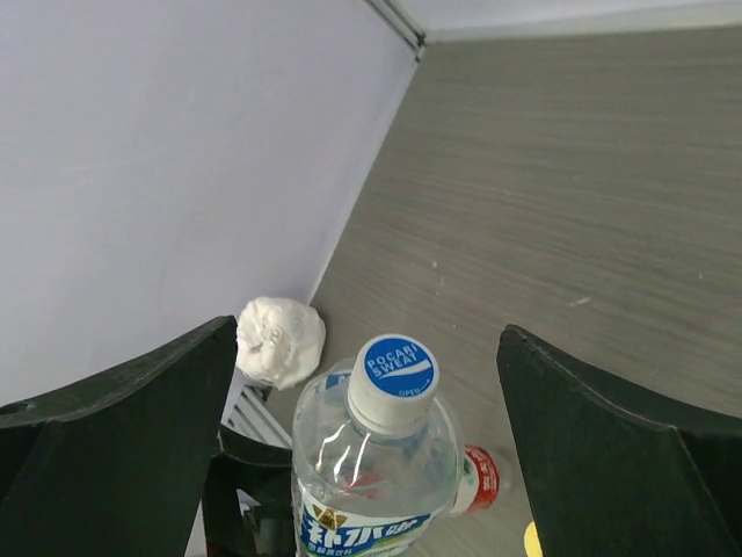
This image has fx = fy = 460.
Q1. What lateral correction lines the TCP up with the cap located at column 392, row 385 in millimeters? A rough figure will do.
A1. 9 millimeters to the right

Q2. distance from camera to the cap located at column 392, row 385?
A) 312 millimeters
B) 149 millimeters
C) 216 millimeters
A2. B

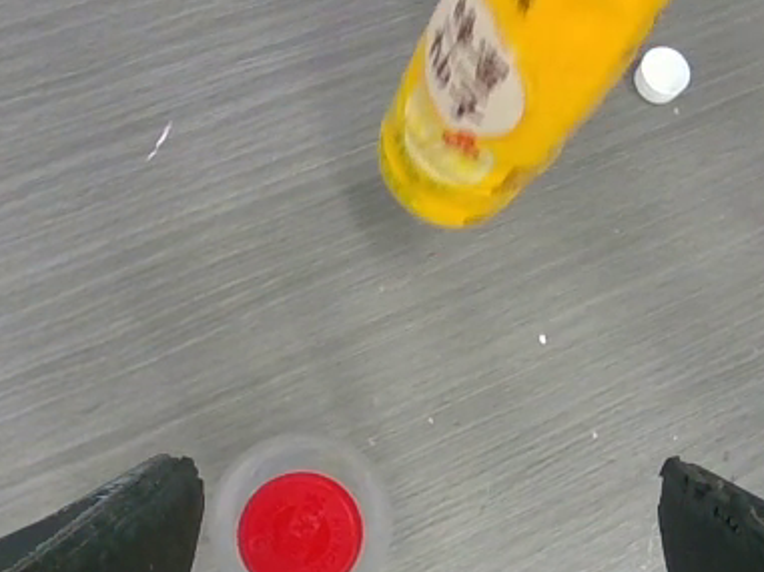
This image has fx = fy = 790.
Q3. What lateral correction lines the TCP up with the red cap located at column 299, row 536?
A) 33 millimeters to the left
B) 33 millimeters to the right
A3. A

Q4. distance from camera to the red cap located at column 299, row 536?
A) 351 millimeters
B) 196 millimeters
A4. B

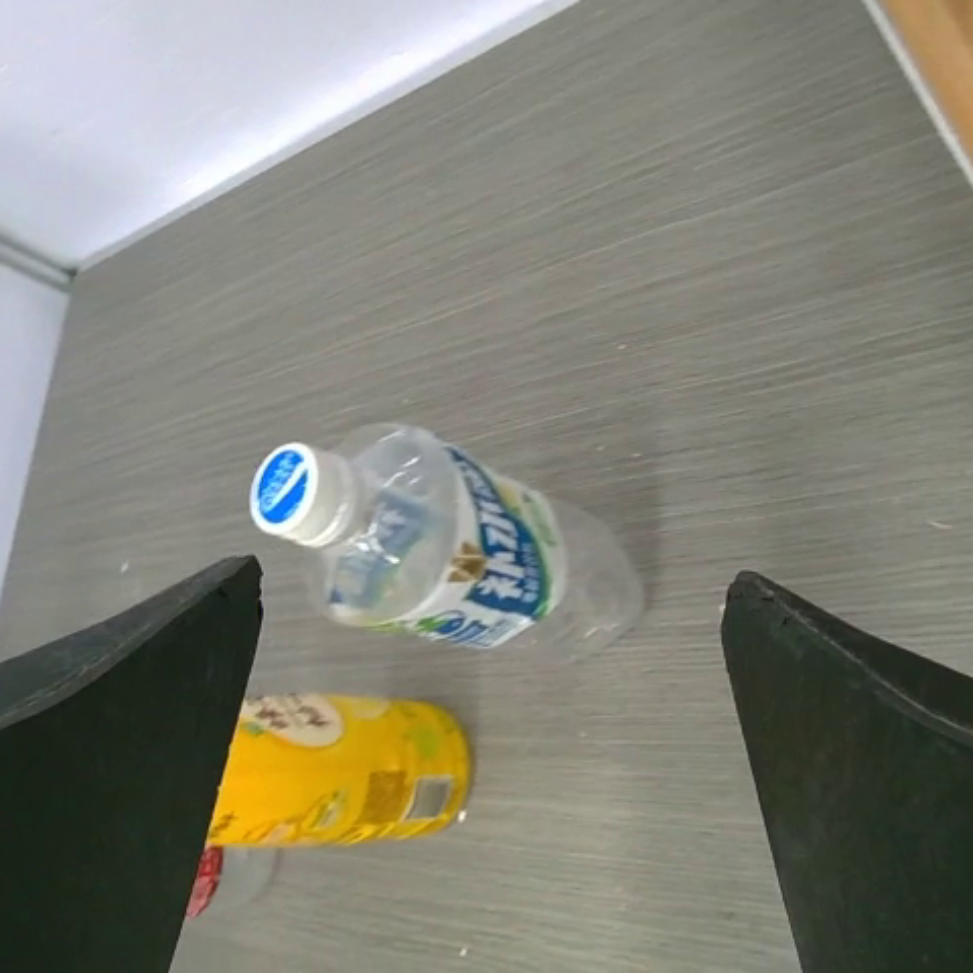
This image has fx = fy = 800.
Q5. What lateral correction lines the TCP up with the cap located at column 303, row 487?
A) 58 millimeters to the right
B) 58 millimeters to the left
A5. B

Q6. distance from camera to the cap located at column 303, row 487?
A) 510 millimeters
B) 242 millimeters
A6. B

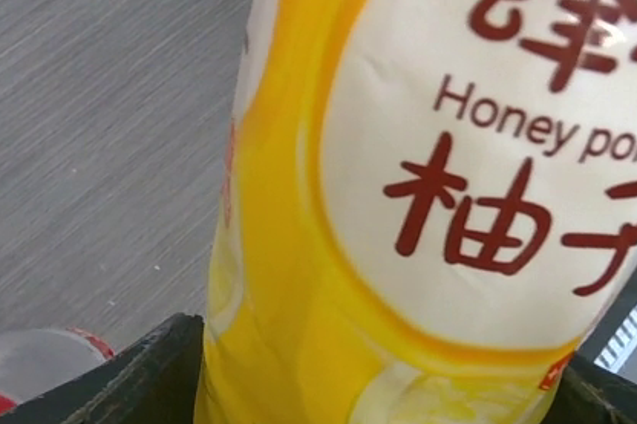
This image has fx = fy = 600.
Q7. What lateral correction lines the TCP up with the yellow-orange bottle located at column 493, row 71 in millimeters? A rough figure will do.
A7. 16 millimeters to the right

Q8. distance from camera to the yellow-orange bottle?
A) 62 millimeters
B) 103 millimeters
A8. A

